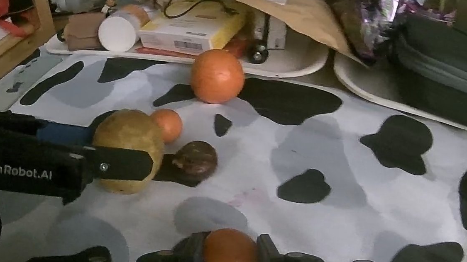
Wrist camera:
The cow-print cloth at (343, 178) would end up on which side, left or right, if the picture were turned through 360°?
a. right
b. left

a

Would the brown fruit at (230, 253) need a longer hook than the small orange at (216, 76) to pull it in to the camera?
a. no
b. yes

a

